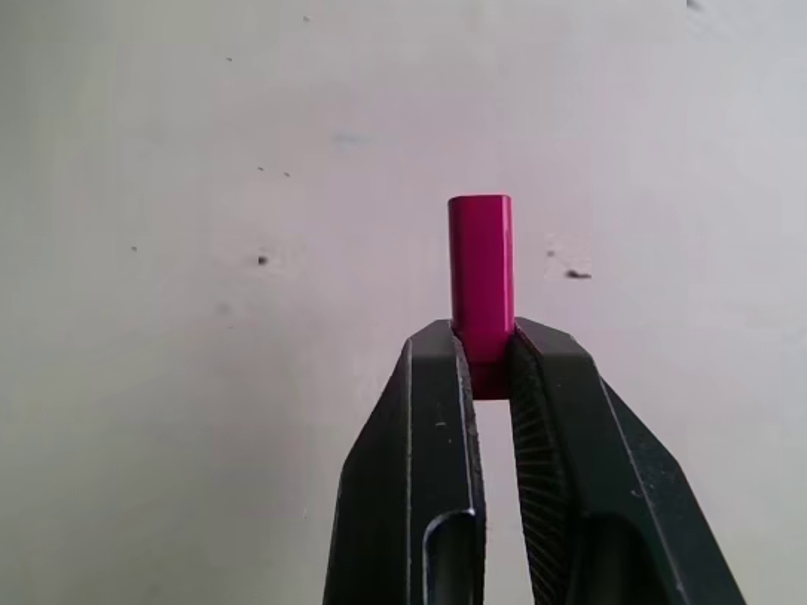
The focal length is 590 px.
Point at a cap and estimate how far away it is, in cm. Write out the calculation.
Pixel: (480, 274)
Edges: (479, 197), (484, 397)
Apparent size = √((484 - 479)² + (397 - 197)²) = 200 px
Real size ≈ 3.2 cm
Distance from the camera = focal length · real size / apparent size = 590 · 3.2 / 200 = 9.4 cm
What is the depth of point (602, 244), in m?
0.143
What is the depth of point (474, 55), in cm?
14.8
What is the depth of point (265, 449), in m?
0.117
